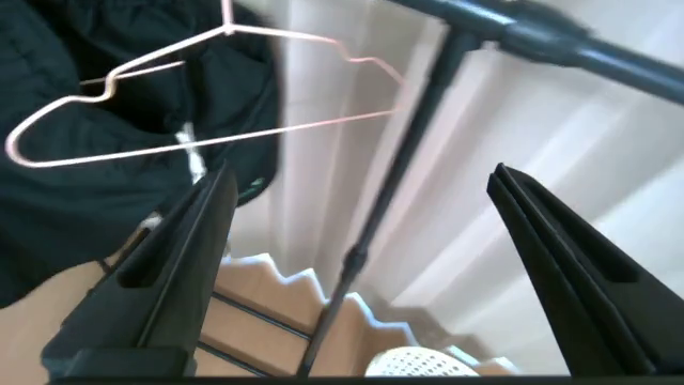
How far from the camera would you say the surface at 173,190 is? About 62.2 cm
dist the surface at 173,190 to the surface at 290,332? About 82.3 cm
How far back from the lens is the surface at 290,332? About 126.0 cm
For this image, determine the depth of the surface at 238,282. About 133.9 cm
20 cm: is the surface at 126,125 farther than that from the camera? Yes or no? Yes
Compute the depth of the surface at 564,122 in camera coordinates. About 52.4 cm
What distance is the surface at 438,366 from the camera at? About 104.4 cm
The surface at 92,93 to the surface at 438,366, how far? About 108.0 cm
